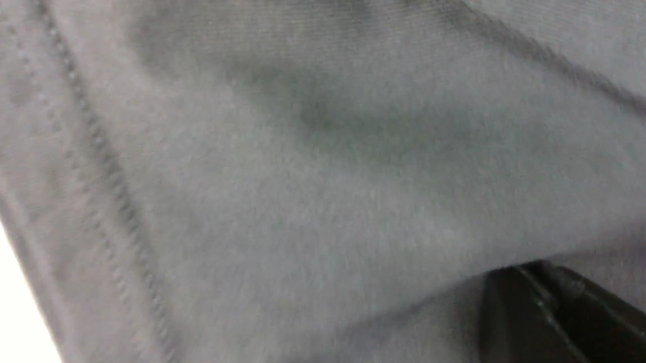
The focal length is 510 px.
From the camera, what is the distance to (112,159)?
105 mm

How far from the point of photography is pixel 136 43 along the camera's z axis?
0.325ft

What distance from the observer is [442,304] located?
0.377ft

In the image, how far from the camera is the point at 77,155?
10.4cm

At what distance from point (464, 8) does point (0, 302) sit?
118mm

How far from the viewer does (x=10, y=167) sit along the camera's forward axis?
101mm

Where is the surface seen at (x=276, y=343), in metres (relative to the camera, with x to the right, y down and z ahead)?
(-0.010, 0.036, 0.113)

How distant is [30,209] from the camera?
10.3cm

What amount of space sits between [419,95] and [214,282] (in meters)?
0.06

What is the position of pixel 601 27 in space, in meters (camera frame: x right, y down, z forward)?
(0.056, -0.031, 0.101)

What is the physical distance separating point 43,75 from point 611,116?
0.378ft

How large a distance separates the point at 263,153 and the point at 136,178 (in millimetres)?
27

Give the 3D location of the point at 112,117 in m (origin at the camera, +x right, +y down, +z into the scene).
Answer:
(-0.042, -0.013, 0.103)

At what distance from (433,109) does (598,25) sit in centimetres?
3.6

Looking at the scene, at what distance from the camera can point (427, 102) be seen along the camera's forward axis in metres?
0.10

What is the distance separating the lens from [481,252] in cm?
10.7

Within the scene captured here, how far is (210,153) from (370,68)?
0.04 metres

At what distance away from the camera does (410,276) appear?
0.354 ft
